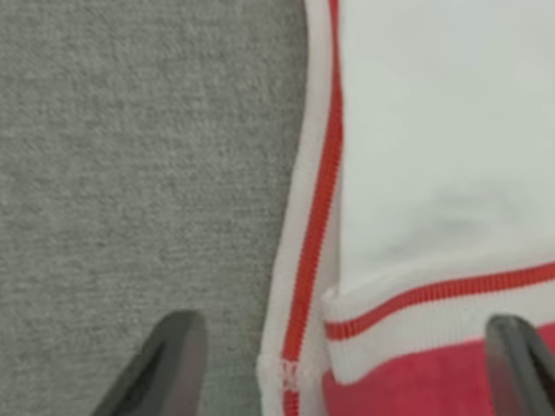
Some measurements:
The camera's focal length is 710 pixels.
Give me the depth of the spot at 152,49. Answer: roughly 140 millimeters
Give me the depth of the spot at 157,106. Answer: roughly 139 millimeters
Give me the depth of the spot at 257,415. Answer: roughly 136 millimeters
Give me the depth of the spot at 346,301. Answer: roughly 126 millimeters
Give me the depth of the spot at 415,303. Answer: roughly 129 millimeters
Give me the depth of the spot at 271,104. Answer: roughly 141 millimeters
